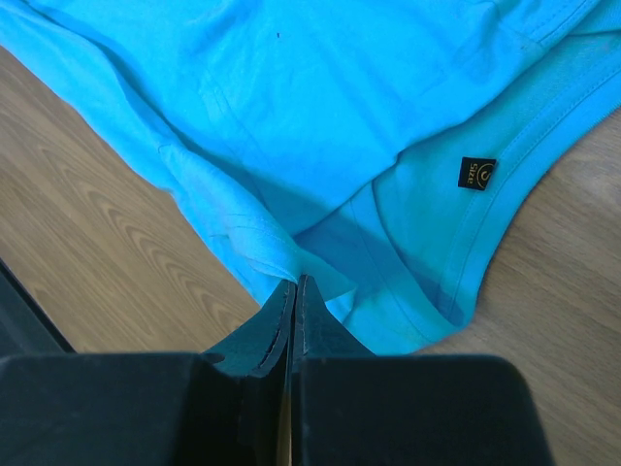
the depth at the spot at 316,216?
Somewhere near 9.9 inches.

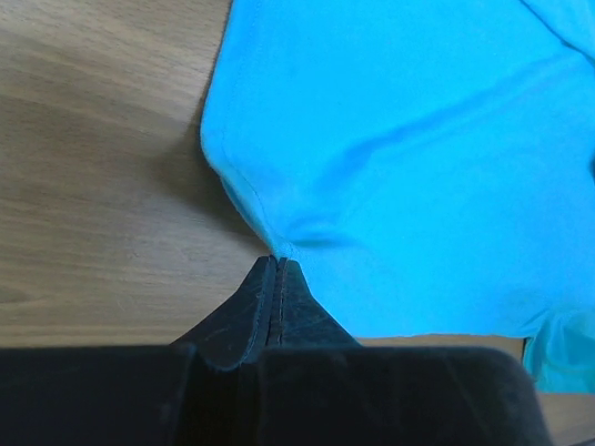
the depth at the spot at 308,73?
Somewhere near 8.7 inches.

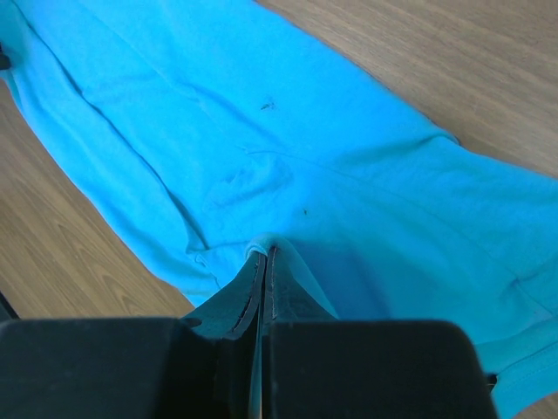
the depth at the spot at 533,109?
Somewhere near 7.3 inches.

